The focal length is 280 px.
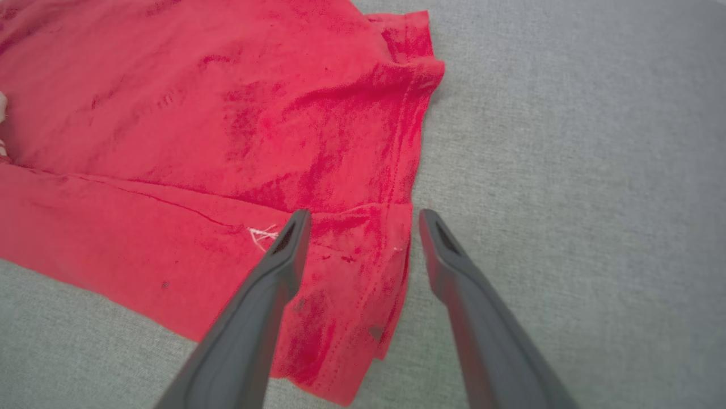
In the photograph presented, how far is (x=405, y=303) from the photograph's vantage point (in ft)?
0.478

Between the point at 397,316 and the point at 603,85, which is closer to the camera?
the point at 397,316

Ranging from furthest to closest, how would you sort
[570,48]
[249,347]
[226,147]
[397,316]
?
[570,48] → [226,147] → [397,316] → [249,347]

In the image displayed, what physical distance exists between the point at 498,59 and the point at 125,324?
0.299 m

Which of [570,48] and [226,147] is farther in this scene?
[570,48]

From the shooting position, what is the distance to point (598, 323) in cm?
13.9

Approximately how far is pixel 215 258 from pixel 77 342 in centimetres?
10.8

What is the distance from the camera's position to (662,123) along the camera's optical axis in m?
0.180

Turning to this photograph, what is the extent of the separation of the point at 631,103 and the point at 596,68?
3.6 cm

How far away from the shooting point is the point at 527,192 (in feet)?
0.536

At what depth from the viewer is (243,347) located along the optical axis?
0.199ft

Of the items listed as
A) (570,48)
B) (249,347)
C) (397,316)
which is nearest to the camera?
(249,347)

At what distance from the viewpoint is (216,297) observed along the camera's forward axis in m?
0.137

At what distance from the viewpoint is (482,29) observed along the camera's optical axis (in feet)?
0.708

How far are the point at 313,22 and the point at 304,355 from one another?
21.6 cm

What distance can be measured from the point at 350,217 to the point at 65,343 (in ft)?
0.612

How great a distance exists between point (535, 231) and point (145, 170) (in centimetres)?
24.2

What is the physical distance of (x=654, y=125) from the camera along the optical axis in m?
0.179

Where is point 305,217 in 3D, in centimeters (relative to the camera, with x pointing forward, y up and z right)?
(9.9, -0.6, -2.0)

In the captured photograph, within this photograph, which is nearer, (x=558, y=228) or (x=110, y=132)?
(x=558, y=228)

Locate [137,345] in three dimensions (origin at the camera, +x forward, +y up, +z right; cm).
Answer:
(15.1, -8.1, -12.6)

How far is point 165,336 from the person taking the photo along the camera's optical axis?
151 mm

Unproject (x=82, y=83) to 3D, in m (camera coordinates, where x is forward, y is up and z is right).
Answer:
(0.210, 0.094, -0.221)
